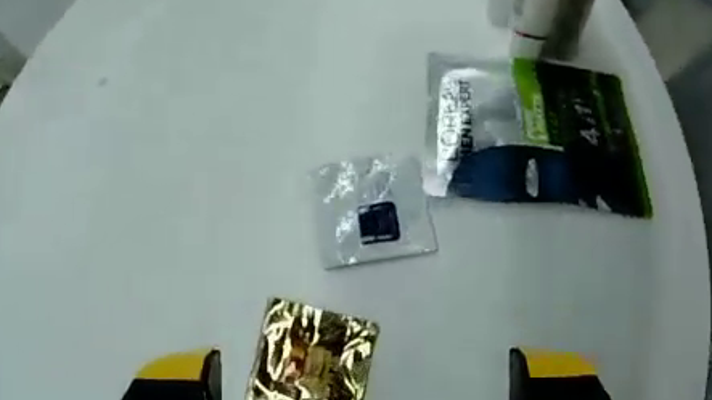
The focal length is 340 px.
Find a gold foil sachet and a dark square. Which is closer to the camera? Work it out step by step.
Gold foil sachet: pixel (315, 365), depth ≈ 16.5 cm
Dark square: pixel (372, 212), depth ≈ 19.2 cm
Depths: 16.5 < 19.2
Answer: gold foil sachet
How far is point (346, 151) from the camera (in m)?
0.209
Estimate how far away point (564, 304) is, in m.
0.154
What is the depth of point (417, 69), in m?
0.227
